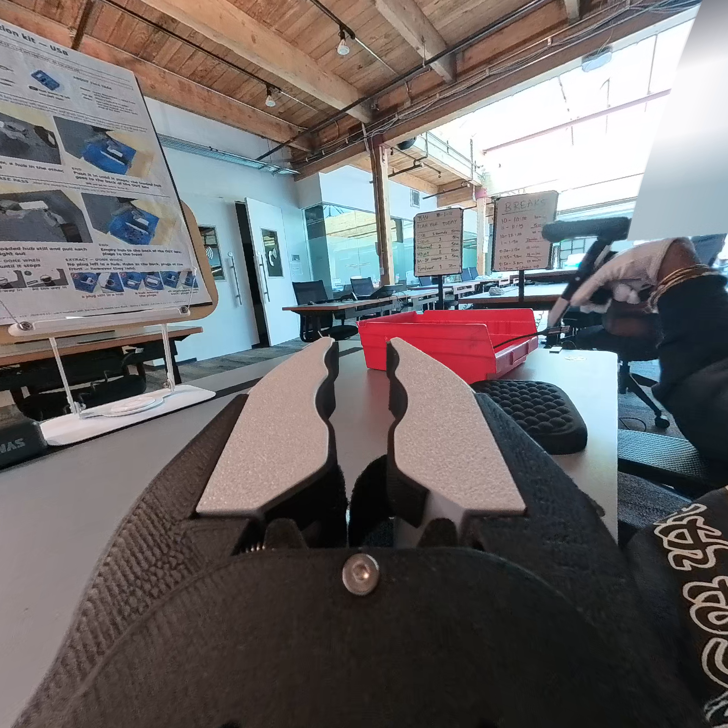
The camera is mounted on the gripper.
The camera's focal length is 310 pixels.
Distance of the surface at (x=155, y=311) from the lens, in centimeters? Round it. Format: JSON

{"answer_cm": 50}

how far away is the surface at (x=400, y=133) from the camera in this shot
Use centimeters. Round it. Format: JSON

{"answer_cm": 435}

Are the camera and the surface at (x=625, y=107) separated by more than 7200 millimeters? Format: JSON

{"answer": false}

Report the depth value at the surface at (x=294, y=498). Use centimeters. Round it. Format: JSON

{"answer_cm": 7}

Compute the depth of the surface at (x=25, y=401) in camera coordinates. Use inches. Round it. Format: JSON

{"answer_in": 62}

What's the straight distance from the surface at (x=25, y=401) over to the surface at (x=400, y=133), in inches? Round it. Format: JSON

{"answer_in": 197}

